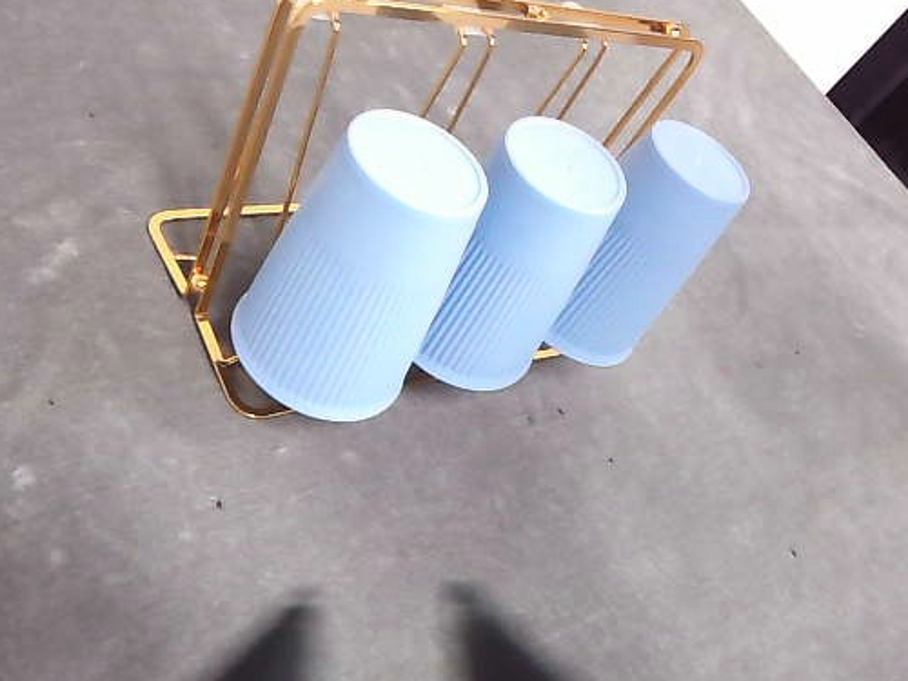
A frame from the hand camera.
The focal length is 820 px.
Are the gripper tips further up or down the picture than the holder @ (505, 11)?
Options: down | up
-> down
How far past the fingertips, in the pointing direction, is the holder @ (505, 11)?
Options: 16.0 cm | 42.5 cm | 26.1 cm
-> 26.1 cm
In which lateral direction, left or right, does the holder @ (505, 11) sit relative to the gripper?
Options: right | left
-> right
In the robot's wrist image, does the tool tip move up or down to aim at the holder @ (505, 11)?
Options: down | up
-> up
